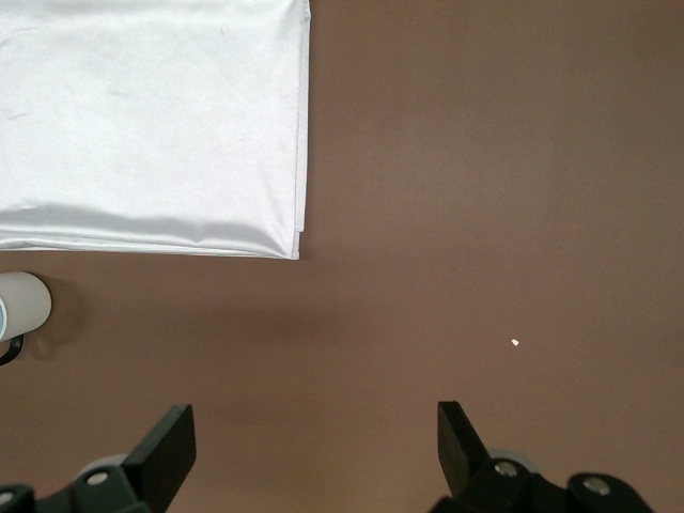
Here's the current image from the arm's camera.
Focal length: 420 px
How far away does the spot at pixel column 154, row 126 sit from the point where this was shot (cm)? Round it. 56
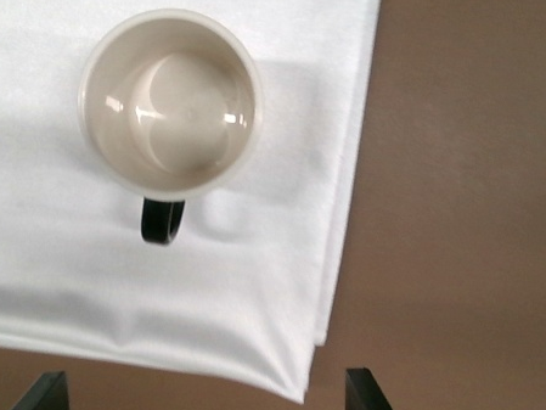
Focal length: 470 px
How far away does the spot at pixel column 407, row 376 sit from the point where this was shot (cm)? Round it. 35
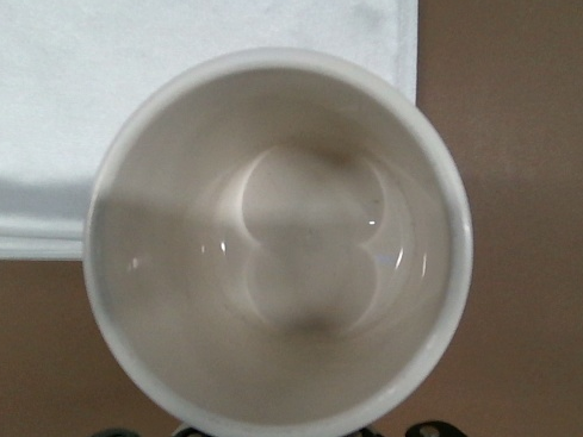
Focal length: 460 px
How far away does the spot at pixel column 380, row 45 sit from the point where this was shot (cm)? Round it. 28
